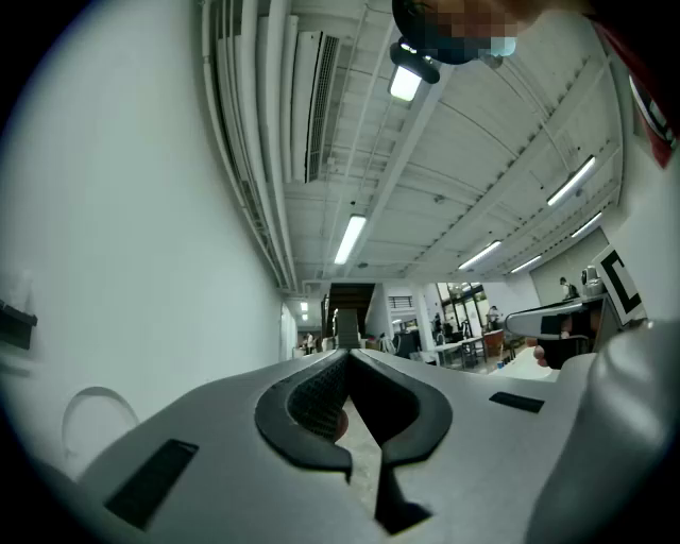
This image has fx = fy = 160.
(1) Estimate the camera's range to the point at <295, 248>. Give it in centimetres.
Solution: 274 centimetres.
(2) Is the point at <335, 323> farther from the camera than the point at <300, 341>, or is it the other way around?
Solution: The point at <300, 341>.
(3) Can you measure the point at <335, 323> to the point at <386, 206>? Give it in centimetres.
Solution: 258 centimetres.
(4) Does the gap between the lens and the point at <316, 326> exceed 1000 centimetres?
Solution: Nope.
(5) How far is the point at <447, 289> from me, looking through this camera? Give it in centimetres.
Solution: 419 centimetres.
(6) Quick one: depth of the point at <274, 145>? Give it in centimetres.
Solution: 96 centimetres.
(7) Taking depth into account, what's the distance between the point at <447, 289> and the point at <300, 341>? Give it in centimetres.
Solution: 472 centimetres.
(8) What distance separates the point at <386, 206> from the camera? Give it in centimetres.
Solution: 206 centimetres.
